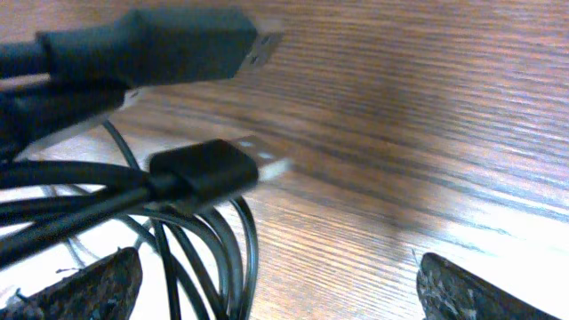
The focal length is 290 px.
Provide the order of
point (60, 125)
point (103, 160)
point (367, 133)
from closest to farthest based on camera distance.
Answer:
point (60, 125), point (367, 133), point (103, 160)

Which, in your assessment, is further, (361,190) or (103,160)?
(103,160)

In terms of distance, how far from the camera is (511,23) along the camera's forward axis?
0.089m

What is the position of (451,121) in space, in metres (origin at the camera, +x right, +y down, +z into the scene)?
(0.059, -0.013, 0.099)

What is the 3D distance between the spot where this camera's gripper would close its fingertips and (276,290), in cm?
4.8

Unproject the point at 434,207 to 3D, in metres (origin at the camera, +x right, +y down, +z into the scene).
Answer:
(0.056, 0.018, 0.106)

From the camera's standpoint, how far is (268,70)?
117 millimetres

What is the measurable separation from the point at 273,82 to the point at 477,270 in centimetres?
10.5

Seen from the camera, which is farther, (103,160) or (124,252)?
(103,160)

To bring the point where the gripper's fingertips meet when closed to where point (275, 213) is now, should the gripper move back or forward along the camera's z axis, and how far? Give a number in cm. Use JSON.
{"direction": "forward", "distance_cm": 3.3}

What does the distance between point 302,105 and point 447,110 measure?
5.2 centimetres

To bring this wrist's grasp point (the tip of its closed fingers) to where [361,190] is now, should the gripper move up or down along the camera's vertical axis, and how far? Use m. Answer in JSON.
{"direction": "up", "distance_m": 0.022}

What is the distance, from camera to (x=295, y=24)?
0.110 meters

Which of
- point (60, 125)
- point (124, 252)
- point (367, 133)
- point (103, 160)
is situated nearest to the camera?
point (60, 125)

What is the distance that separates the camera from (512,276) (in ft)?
0.334

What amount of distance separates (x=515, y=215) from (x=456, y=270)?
0.133 feet

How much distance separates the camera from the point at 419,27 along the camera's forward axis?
0.097m

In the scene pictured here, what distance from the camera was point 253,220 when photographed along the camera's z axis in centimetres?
13.0

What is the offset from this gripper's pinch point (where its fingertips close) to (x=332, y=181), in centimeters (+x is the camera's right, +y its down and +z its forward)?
(2.0, -2.6, 2.2)

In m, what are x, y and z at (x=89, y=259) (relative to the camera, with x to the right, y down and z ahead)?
(-0.116, 0.060, 0.172)

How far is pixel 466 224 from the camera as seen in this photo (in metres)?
0.104

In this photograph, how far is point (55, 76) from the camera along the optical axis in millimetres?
64

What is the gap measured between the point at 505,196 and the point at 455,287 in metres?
0.044

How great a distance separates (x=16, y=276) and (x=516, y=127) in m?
0.297

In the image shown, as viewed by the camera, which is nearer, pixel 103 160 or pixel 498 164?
pixel 498 164

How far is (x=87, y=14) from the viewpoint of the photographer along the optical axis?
140 millimetres

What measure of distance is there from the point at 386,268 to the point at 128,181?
9.9 centimetres
